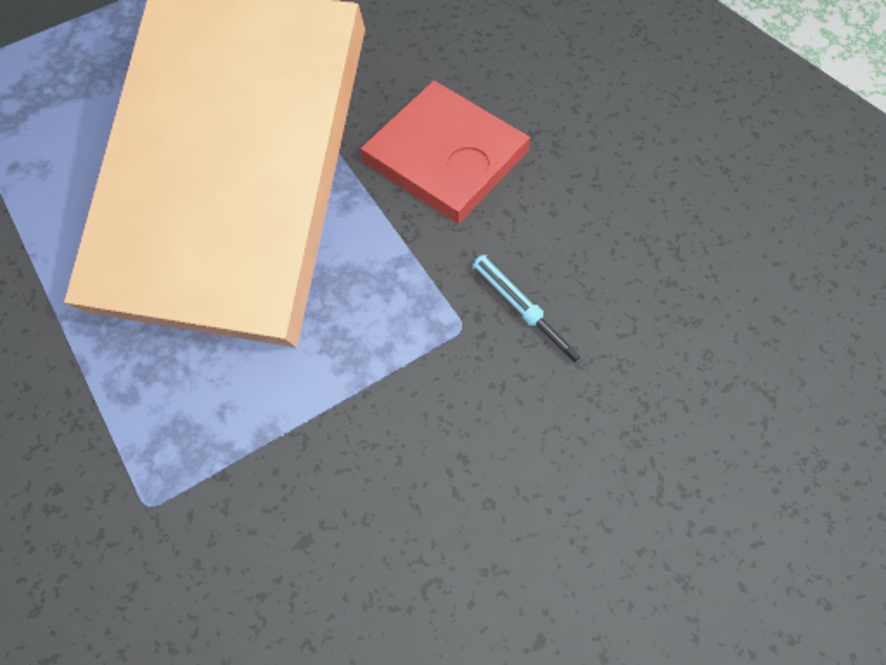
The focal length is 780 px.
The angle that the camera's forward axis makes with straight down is 27 degrees.
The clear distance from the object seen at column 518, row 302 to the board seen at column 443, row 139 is 0.040 m.
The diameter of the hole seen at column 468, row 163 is 0.033 m.
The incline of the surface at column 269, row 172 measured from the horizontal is 16 degrees.
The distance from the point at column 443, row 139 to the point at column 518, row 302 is 0.160 m.
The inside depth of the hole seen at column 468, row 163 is 0.003 m.
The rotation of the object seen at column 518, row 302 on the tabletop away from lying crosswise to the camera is 51 degrees.
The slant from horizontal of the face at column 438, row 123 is 0 degrees.
